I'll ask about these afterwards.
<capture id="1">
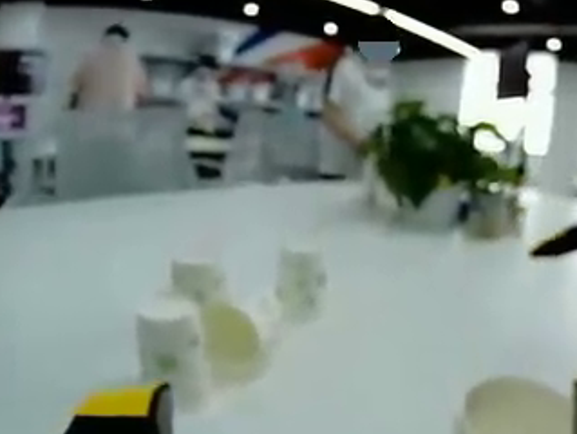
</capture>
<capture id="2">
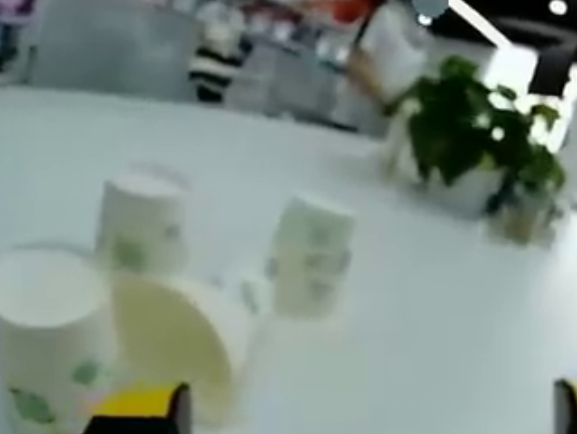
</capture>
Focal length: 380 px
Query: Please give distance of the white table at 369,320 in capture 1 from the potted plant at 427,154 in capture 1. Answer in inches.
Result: A string stretched from the white table at 369,320 in capture 1 to the potted plant at 427,154 in capture 1 would measure 19.2 in.
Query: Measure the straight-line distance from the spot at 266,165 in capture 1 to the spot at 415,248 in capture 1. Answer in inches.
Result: The straight-line distance between the spot at 266,165 in capture 1 and the spot at 415,248 in capture 1 is 75.1 in.
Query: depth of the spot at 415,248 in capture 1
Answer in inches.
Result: In camera coordinates, the spot at 415,248 in capture 1 has a depth of 28.4 in.
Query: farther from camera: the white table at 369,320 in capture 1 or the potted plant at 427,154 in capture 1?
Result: Between the potted plant at 427,154 in capture 1 and the white table at 369,320 in capture 1, the one that lies farther from the camera is the potted plant.
